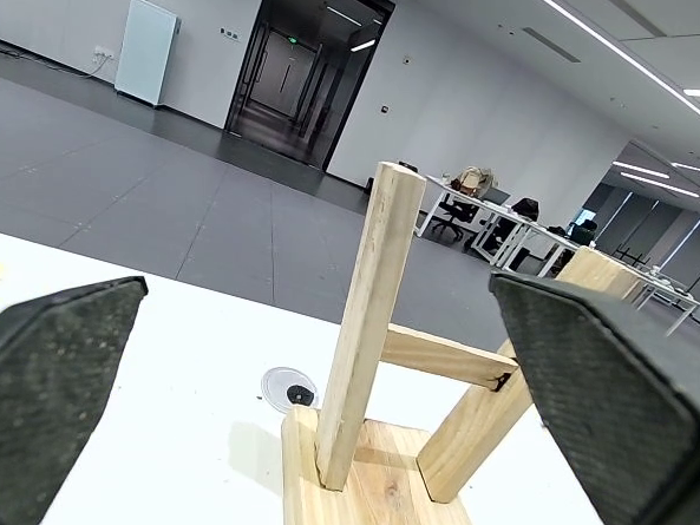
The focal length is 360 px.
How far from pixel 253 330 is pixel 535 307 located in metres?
0.37

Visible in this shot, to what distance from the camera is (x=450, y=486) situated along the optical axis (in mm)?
290

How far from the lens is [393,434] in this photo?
345 mm

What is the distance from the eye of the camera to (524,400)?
0.26 m

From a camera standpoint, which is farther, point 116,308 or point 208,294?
point 208,294

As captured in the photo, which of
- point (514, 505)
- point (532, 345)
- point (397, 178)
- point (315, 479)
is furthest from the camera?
point (514, 505)

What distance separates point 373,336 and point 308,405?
17.5 centimetres

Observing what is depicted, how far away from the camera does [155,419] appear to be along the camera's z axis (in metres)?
0.26

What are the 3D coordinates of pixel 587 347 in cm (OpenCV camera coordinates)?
(4.2, 1.5, 6.4)

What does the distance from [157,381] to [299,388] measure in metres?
0.13

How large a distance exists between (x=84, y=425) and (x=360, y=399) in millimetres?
172

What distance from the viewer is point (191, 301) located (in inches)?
15.80

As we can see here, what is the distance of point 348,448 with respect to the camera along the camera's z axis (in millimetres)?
242

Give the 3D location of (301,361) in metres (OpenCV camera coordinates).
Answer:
(-0.055, 0.111, 0.394)

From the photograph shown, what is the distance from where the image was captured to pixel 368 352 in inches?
8.18

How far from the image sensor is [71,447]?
6.6 centimetres

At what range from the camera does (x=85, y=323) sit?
0.07 metres

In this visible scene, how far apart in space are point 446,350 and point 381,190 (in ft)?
0.41

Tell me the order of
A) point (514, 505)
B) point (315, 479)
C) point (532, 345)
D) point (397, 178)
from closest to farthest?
point (532, 345), point (397, 178), point (315, 479), point (514, 505)

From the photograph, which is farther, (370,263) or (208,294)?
(208,294)

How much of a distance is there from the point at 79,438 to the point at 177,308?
340 mm

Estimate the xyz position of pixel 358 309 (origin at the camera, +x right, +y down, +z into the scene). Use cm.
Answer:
(0.5, 2.8, 20.8)

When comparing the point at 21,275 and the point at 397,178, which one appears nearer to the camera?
the point at 397,178
